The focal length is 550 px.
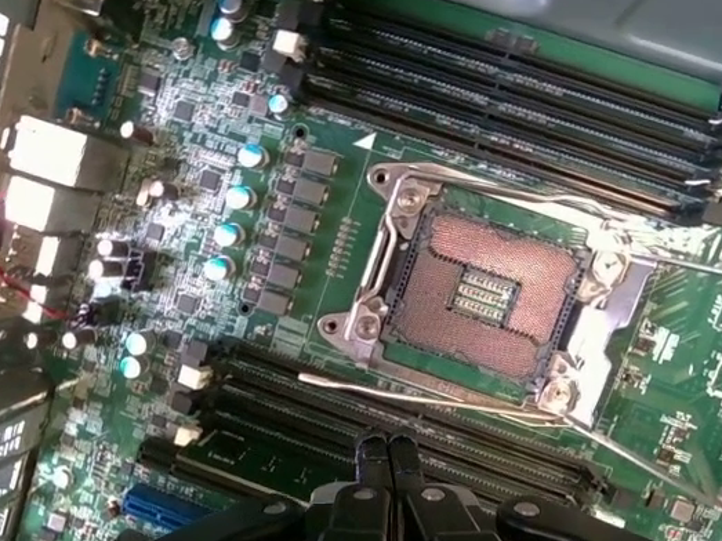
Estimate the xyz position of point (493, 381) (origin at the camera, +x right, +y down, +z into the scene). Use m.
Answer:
(0.047, 0.040, 0.192)

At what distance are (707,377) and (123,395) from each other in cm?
21.3

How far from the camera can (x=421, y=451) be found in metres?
0.193

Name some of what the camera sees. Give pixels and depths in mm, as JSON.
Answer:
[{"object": "processor socket", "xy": [485, 284], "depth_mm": 191}, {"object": "motherboard", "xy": [250, 236], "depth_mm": 198}]

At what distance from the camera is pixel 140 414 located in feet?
0.672

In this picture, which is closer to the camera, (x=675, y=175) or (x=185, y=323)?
(x=675, y=175)

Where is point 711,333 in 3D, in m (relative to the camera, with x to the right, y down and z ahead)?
(0.120, 0.022, 0.186)

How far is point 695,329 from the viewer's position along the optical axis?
7.36 inches

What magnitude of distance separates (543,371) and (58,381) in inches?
7.21

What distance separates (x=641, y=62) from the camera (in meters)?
0.183

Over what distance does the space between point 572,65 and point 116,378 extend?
0.652 feet

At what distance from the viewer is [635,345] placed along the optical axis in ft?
0.620

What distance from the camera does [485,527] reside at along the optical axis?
3.83 inches

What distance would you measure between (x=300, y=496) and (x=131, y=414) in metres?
0.079

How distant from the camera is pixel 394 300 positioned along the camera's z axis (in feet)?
0.630

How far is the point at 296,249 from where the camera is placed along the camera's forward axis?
0.623ft
